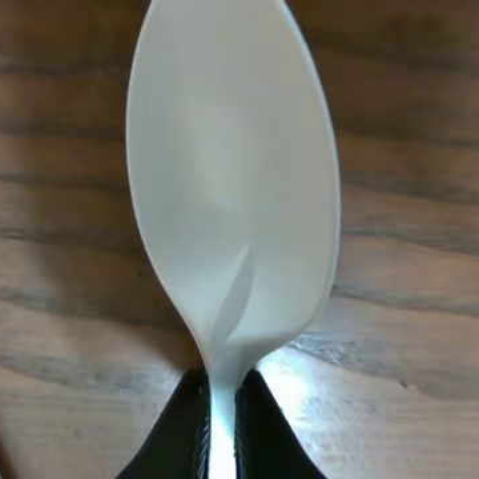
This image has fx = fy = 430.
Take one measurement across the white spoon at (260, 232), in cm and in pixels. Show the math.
Real size ≈ 3.7 cm
Endpoints: (144, 243), (338, 225)
Size in the image = sqrt((338 - 144)^2 + (243 - 225)^2) = 195 px
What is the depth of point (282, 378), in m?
0.100
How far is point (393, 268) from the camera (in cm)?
8.9
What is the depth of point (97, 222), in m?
0.085
